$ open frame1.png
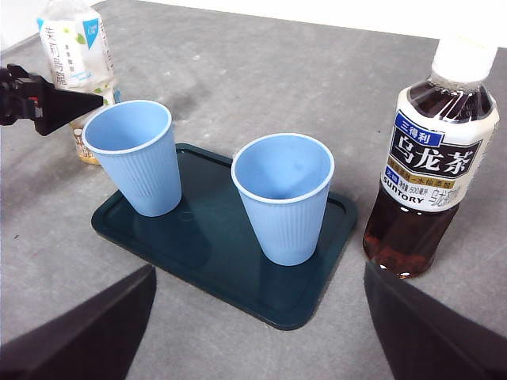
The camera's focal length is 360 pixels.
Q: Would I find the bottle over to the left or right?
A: Right.
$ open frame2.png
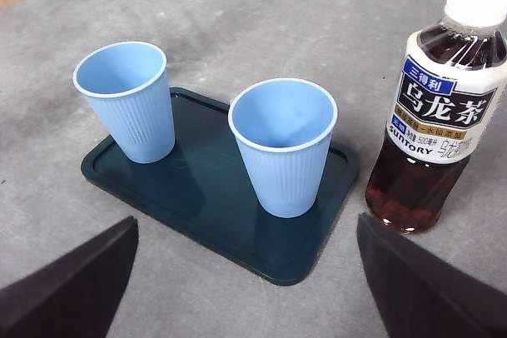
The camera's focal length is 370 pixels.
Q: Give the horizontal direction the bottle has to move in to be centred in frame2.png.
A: Left.
